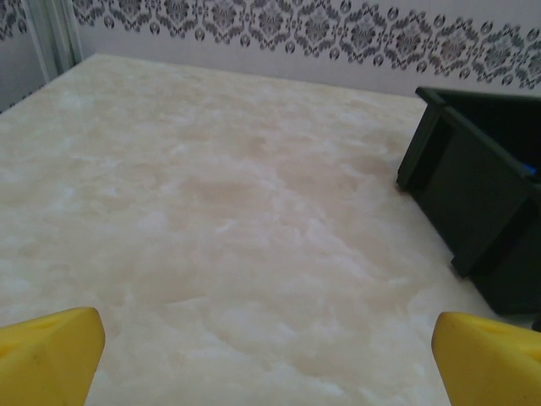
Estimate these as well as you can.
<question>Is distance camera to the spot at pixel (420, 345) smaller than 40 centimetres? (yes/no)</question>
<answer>yes</answer>
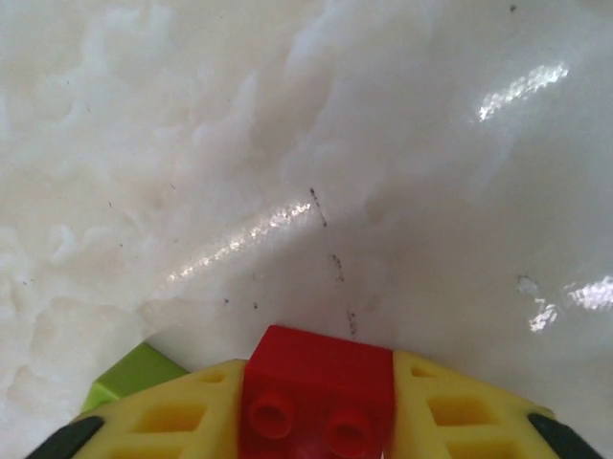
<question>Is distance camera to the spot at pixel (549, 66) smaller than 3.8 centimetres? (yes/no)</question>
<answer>no</answer>
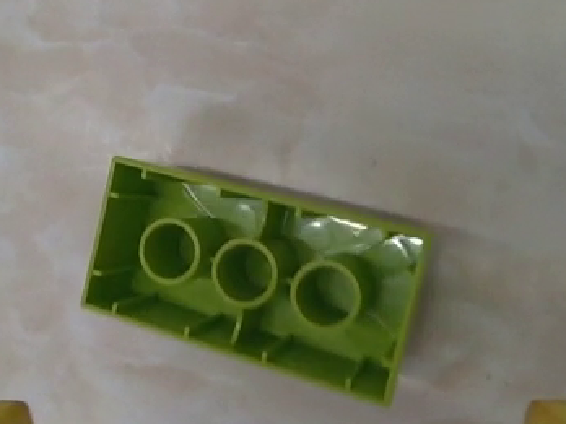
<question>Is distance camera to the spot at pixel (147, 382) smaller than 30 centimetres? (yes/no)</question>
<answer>yes</answer>
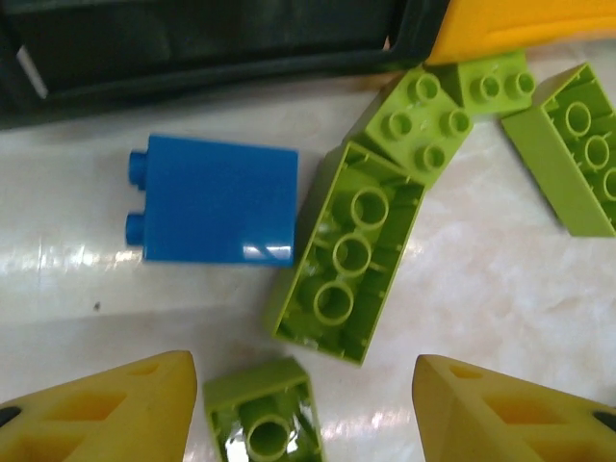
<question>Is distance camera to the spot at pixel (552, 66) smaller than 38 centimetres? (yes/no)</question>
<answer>yes</answer>
